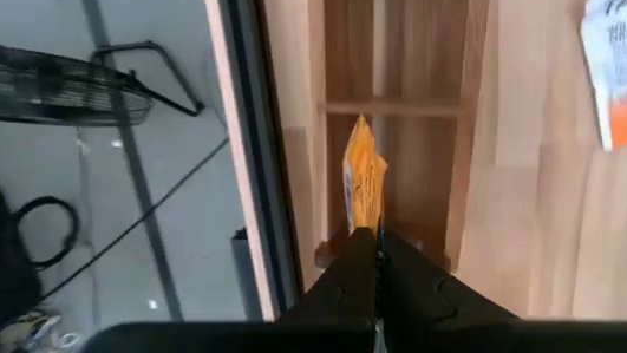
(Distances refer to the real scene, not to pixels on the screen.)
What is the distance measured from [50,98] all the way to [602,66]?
1.194m

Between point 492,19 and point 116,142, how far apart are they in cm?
147.0

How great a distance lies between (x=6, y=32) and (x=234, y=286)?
1.229 metres

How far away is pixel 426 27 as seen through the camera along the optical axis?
0.194 meters

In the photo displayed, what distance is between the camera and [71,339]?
1.939 metres

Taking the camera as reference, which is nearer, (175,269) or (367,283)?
(367,283)

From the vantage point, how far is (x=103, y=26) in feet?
4.227

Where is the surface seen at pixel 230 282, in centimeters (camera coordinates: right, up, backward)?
(-30.7, -39.9, -145.2)

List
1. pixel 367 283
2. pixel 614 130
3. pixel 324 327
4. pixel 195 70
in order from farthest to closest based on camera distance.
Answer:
pixel 195 70, pixel 614 130, pixel 367 283, pixel 324 327

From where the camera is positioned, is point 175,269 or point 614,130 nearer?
point 614,130

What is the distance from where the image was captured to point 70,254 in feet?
5.656

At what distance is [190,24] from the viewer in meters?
1.170

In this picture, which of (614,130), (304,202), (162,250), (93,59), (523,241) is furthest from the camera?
(162,250)

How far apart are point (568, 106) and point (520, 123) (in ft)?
0.079

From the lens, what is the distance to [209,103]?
48.39 inches

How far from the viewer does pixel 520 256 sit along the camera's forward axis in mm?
220

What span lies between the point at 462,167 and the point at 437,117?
0.043 metres

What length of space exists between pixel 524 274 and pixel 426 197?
0.078 metres

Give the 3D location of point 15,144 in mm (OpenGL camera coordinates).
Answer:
(-1195, 128, -1617)

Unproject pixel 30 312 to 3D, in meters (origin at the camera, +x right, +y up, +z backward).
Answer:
(-1.365, -0.657, -1.924)

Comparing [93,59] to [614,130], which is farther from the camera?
[93,59]

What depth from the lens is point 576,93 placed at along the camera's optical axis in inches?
7.25

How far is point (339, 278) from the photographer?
73mm
